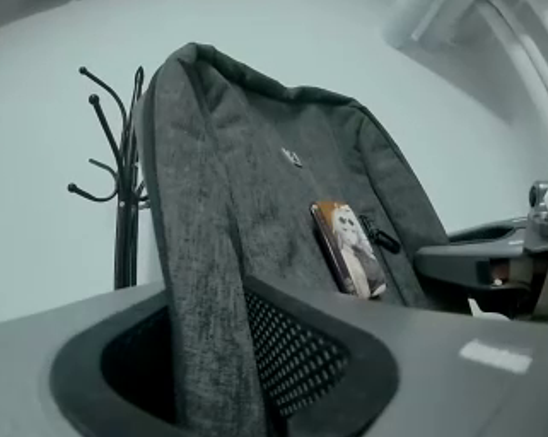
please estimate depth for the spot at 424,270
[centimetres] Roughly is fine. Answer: approx. 23 centimeters
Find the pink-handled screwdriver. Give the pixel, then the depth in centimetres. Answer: The camera can't see the pink-handled screwdriver from here.
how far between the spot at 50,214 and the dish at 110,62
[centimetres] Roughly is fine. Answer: The camera can't see the dish from here.
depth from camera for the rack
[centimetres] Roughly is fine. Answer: approx. 52 centimeters
